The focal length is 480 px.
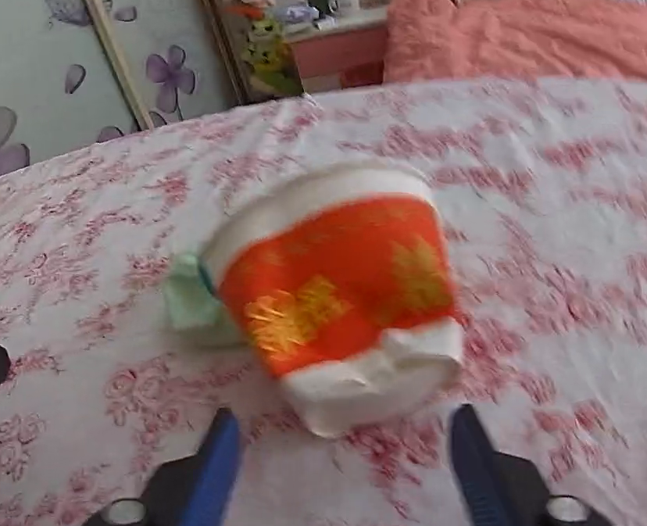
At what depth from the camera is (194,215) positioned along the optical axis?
29.1 centimetres

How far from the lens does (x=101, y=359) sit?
0.213 metres

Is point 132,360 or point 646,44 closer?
point 132,360

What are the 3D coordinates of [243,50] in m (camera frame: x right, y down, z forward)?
(-0.384, -1.011, 2.105)

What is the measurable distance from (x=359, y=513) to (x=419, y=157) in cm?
20.5

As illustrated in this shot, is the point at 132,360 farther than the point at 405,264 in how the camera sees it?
Yes

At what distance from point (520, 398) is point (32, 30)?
4.974 feet

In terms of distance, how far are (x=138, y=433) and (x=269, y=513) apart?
6.9 cm

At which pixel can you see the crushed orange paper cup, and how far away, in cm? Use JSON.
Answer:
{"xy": [342, 295], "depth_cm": 15.1}

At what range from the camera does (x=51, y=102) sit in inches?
47.40

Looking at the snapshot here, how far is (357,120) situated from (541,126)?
129 millimetres

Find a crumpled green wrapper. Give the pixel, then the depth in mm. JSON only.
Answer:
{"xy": [191, 306], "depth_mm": 210}

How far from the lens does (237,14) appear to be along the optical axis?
1.964 meters

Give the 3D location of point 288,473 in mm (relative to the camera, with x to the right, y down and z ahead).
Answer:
(-12, 69, 148)

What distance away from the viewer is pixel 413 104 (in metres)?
0.336

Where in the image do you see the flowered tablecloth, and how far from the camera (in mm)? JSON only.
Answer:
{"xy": [623, 341], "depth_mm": 151}

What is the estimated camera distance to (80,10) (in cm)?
128.5

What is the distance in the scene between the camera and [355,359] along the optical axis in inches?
5.62

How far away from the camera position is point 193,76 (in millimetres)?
1946

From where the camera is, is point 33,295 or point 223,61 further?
point 223,61
